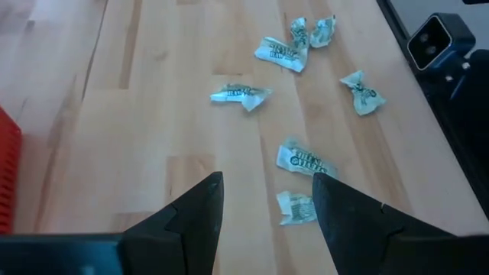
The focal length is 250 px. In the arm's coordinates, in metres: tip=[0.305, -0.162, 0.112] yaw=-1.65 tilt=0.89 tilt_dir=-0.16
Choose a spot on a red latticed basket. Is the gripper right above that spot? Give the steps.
Red latticed basket: pixel (11, 134)
Spot straight below the gripper: (246, 229)
Gap right in the image ≈ -0.204 m
Gap up in the image ≈ 0.073 m
Image right, in the arm's axes = (cos(yaw), sin(yaw)) = (cos(-1.65), sin(-1.65)) = (-0.079, -0.997)
Image up, in the arm's axes = (-sin(yaw), cos(yaw)) = (0.997, -0.079)
Move = gap right × image right + gap up × image up = -0.204 × (-0.079, -0.997) + 0.073 × (0.997, -0.079) = (0.089, 0.198) m
Goal = tip + move = (0.305, -0.162) + (0.089, 0.198) = (0.394, 0.036) m
Distance to move = √(0.089² + 0.198²) = 0.217 m
Lined up (within 0.02 m)? 0.217 ≥ 0.02, so no
